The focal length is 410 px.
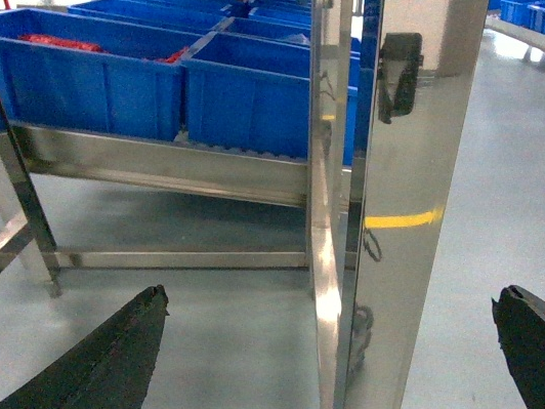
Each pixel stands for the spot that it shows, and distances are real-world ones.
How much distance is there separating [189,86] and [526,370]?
31.68 inches

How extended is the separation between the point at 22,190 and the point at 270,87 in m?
0.512

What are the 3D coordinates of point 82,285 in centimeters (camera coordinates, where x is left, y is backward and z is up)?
(42.9, -94.0, -18.4)

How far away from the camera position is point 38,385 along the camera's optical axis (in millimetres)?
69

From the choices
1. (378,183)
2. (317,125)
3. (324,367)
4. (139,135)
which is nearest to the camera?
(378,183)

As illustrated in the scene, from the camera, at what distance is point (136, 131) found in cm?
87.0

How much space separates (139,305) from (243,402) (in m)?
0.676

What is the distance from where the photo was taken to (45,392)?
67mm

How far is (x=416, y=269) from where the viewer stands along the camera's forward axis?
203 mm

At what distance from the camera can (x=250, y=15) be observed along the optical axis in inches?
63.60

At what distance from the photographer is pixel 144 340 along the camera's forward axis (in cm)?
8.9

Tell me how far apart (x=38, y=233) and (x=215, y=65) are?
484 millimetres

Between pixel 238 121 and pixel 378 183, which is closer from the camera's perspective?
pixel 378 183

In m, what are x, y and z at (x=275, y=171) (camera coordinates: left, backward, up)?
(-0.006, -0.847, 0.068)

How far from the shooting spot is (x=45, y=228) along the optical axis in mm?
855

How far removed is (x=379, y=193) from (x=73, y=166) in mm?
828

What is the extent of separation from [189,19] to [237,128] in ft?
2.499

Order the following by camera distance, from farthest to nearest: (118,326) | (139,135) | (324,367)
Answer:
1. (139,135)
2. (324,367)
3. (118,326)

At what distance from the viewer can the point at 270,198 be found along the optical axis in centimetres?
88.2

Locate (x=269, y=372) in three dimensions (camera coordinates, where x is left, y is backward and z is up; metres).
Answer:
(0.004, -0.735, -0.303)

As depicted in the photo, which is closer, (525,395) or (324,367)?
(525,395)

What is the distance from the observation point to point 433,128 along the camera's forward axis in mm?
166

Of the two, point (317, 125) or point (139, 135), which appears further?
point (139, 135)
